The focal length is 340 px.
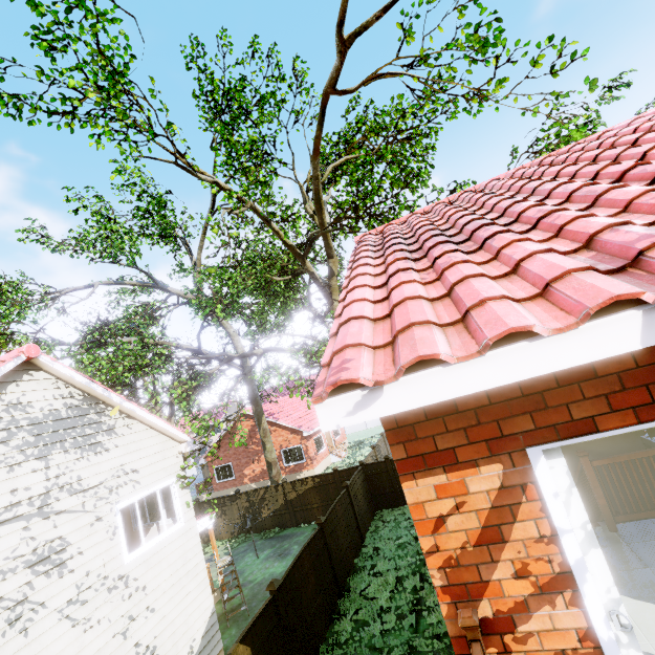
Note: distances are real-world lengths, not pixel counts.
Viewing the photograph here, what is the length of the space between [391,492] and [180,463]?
35.6ft

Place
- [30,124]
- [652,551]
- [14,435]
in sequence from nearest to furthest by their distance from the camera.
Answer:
[652,551] → [14,435] → [30,124]

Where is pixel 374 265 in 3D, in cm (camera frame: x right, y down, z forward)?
(70, -92, 498)

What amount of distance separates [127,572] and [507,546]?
9.53 m

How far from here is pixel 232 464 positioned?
29623 millimetres

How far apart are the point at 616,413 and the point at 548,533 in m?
1.01

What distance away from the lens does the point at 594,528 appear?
4.75 meters

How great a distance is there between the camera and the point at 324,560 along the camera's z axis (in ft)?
36.0

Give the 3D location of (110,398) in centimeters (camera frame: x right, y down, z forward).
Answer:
(-583, 192, 905)

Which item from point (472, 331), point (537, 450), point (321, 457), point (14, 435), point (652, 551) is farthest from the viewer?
point (321, 457)

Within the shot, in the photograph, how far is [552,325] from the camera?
2.00 meters

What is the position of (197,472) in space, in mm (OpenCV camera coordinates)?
(-20104, 22406, 52072)

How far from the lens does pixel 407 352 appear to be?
2.27m

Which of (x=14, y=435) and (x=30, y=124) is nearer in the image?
(x=14, y=435)

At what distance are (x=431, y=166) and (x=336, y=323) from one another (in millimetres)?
7189

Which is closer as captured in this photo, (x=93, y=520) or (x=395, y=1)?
(x=395, y=1)

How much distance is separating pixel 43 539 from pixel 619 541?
10.2 metres

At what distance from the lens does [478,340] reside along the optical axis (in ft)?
7.07

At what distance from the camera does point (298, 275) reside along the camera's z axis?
1550 centimetres

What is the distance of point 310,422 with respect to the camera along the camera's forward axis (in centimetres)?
2930

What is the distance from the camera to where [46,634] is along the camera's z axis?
6.56m

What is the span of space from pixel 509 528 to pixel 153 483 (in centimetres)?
1005

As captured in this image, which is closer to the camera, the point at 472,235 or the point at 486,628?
the point at 486,628
